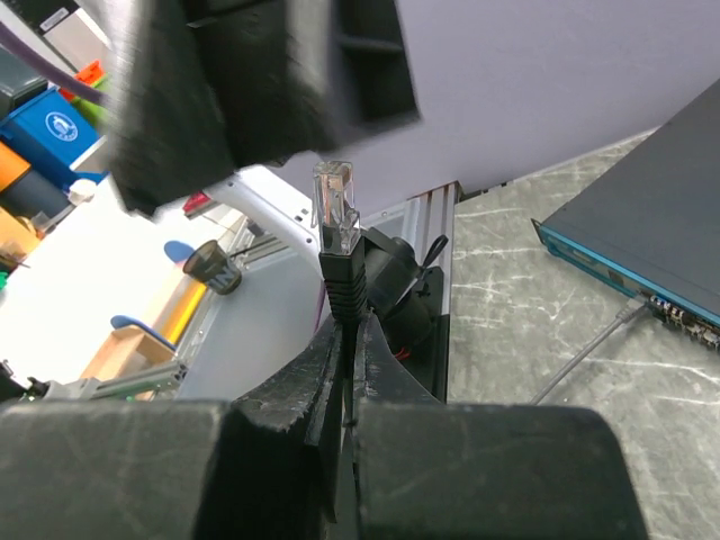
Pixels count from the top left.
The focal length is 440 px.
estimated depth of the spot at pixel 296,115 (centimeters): 15.5
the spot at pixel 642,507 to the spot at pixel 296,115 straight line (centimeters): 35.4
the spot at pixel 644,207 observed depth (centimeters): 43.9
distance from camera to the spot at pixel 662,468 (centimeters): 32.4
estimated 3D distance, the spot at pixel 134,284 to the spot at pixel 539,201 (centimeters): 227.5
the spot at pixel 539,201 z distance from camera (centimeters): 59.6
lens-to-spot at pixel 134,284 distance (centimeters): 232.5
